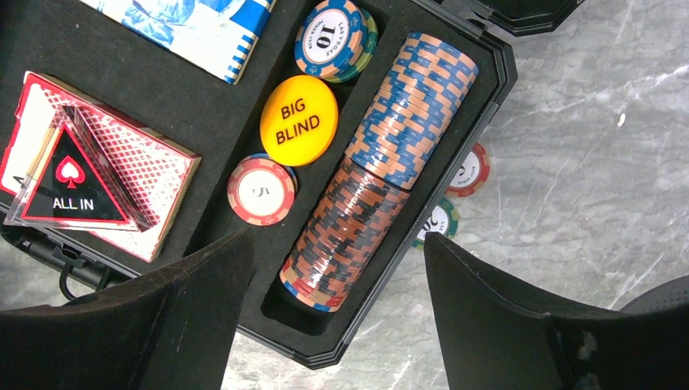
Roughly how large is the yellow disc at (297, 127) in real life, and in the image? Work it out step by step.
Actual span ≈ 4.8 cm
Endpoints: (288, 166), (310, 76)
Span in pixels = √((310 − 288)² + (166 − 76)²) = 93 px
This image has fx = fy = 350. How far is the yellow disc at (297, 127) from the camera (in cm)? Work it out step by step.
Distance = focal length × actual span / span in pixels = 350 × 4.8 / 93 = 18.1 cm
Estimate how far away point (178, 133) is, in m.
0.184
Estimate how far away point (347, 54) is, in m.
0.165
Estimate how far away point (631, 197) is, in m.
0.234
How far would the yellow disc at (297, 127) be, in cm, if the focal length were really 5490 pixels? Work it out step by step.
Distance = focal length × actual span / span in pixels = 5490 × 4.8 / 93 = 283.4 cm
